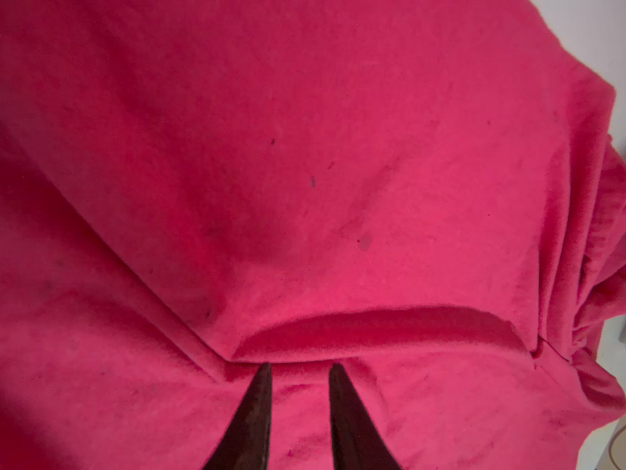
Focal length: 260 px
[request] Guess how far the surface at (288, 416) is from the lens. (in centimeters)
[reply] 15.1 cm
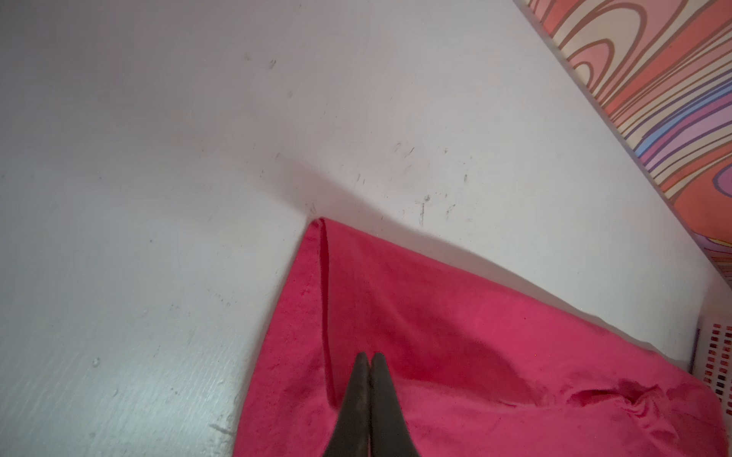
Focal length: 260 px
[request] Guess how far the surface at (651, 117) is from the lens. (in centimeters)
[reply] 32.1 cm
